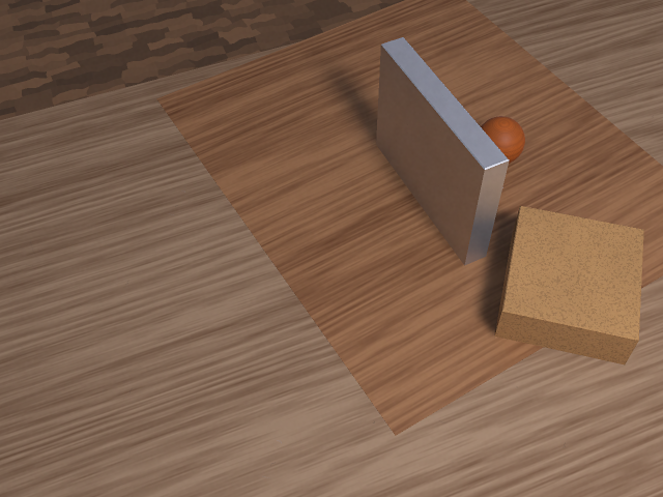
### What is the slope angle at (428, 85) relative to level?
about 0 degrees

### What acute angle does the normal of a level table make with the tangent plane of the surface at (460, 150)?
about 1 degree

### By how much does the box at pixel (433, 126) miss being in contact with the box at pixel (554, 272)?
about 18 millimetres

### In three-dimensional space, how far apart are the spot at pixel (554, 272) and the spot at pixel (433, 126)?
about 143 millimetres

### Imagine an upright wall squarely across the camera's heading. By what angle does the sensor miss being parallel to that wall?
about 53 degrees

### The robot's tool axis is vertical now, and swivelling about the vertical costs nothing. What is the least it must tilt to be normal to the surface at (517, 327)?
about 90 degrees

